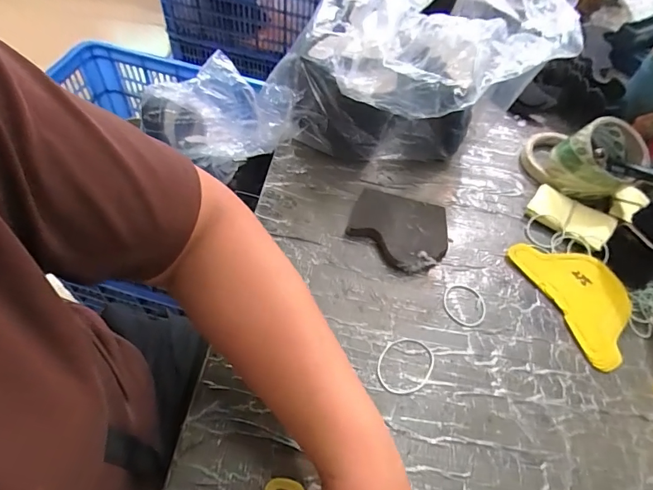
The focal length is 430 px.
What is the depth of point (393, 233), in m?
0.470
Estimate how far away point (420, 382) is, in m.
0.400
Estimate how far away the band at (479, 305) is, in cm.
44.9
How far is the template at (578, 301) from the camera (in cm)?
46.7
